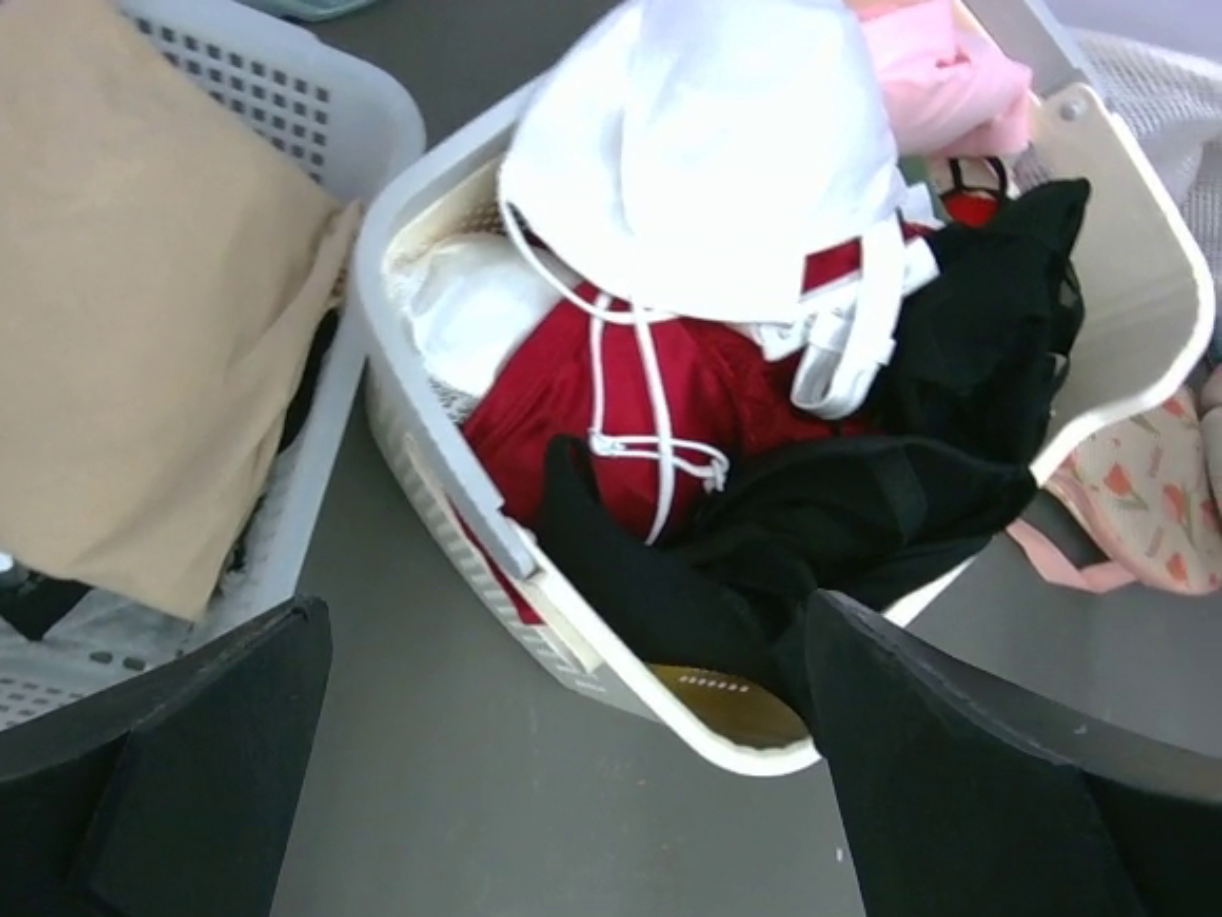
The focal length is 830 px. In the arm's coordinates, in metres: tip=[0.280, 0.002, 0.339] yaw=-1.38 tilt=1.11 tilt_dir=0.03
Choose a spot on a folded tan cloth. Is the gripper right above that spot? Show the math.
Folded tan cloth: pixel (85, 275)
Spot straight below the gripper: (391, 660)
Gap right in the image: about -0.143 m
Gap up in the image: about 0.153 m
Image right, in the arm's axes = (cos(yaw), sin(yaw)) = (cos(-1.38), sin(-1.38)) = (0.190, -0.982)
Image up, in the arm's axes = (-sin(yaw), cos(yaw)) = (0.982, 0.190)
Move = gap right * image right + gap up * image up = -0.143 * (0.190, -0.982) + 0.153 * (0.982, 0.190) = (0.123, 0.169) m
Target = tip + move = (0.280, 0.002) + (0.123, 0.169) = (0.403, 0.171) m
Length of the move = sqrt(0.123^2 + 0.169^2) = 0.209 m
Lined up (within 0.02 m)? 0.209 >= 0.02, so no
